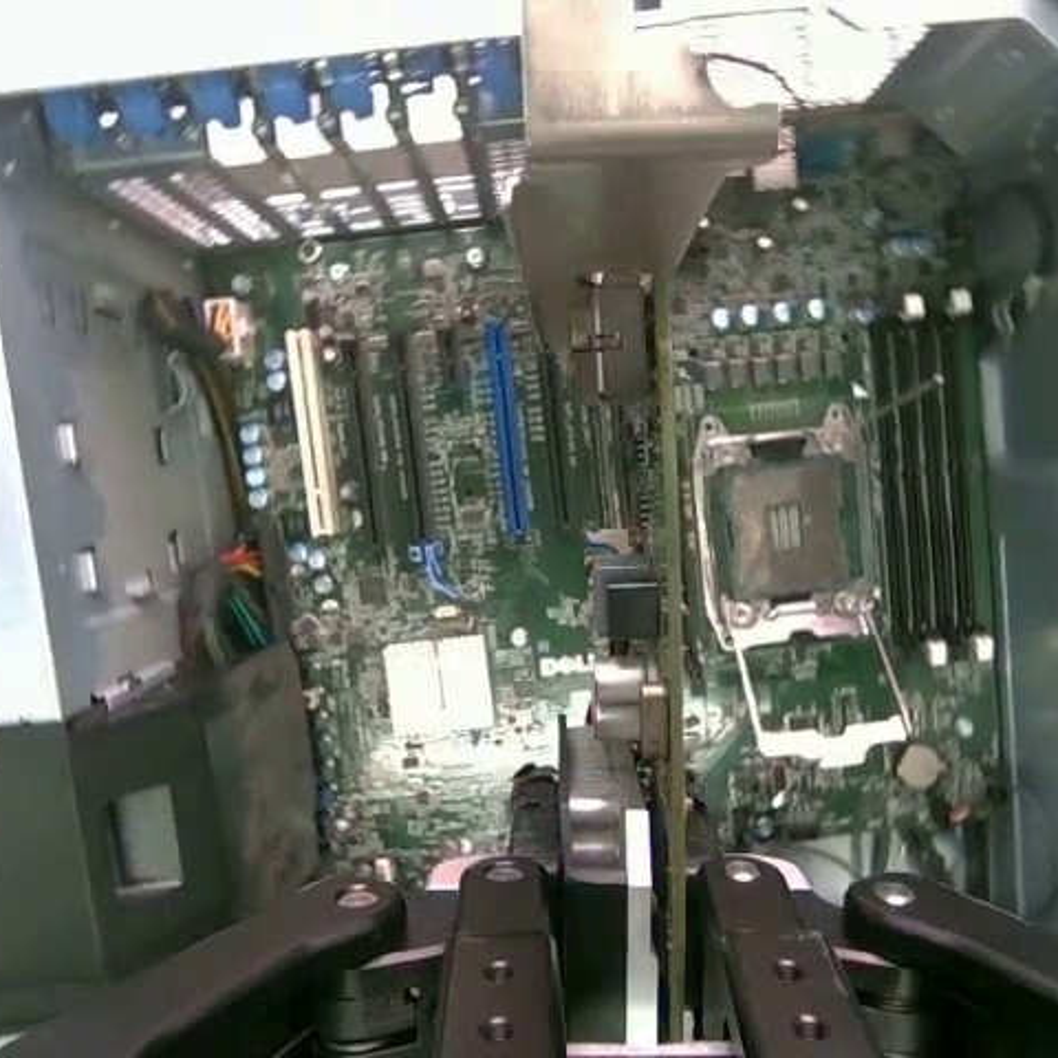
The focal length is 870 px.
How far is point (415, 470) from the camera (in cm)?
37.3
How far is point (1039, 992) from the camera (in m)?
0.08
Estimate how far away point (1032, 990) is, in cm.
8.3
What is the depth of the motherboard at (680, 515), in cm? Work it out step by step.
Actual span ≈ 30.5 cm
Edges: (291, 587), (981, 461)
Span in the image = sqrt((981 - 291)^2 + (587 - 461)^2) = 701 px
Distance from the camera = focal length * actual span / span in the image = 870 * 30.5 / 701 = 37.9 cm
